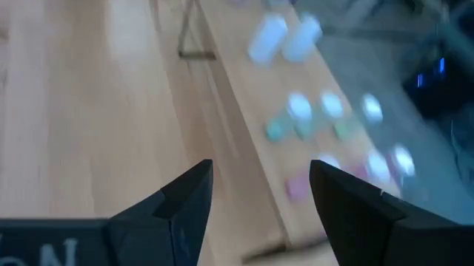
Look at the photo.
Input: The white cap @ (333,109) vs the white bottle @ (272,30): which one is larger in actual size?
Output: The white bottle.
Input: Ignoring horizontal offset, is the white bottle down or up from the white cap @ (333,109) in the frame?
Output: Up.
